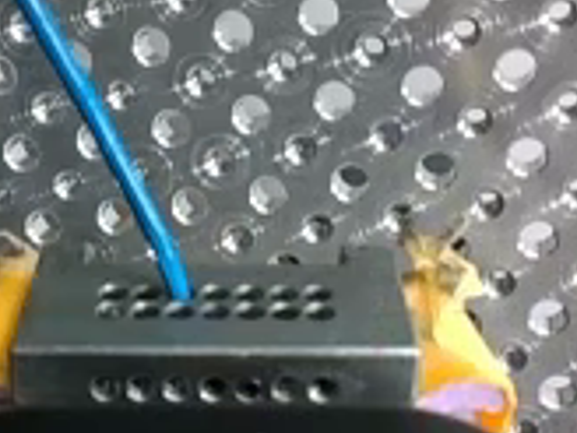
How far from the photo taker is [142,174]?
0.850 ft

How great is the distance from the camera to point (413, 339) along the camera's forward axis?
11.3 centimetres

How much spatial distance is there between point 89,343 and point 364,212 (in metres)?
0.150

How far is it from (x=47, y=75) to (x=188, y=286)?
14.7cm

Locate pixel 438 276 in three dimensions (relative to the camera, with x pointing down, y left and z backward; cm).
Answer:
(0.7, -1.8, -12.9)

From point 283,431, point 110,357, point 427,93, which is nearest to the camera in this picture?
point 283,431

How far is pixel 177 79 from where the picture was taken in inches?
9.79

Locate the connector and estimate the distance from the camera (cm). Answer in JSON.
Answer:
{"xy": [216, 346], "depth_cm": 11.0}

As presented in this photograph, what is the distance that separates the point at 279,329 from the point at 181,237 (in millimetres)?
153

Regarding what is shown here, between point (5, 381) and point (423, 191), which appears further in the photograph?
point (423, 191)

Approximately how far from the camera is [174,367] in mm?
110

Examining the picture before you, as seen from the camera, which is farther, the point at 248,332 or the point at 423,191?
the point at 423,191

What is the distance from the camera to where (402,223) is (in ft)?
0.832

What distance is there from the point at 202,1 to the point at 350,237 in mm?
66

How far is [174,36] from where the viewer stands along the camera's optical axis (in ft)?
0.805

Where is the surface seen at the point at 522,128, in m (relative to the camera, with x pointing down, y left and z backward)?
(-0.020, -0.052, -0.242)

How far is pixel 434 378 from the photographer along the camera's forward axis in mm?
118

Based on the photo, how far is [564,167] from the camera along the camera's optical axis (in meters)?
0.243
